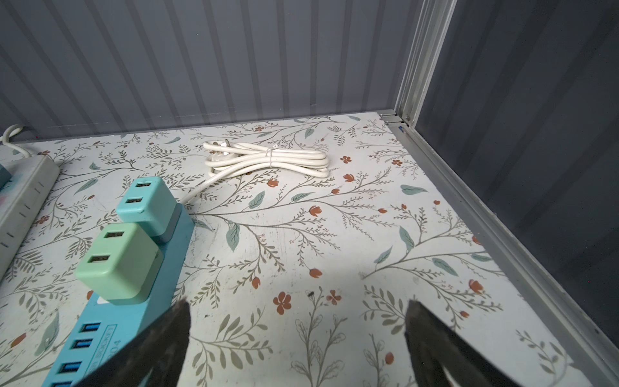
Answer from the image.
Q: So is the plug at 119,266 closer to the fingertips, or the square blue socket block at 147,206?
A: plug
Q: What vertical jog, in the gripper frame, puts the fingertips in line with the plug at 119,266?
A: 22 mm down
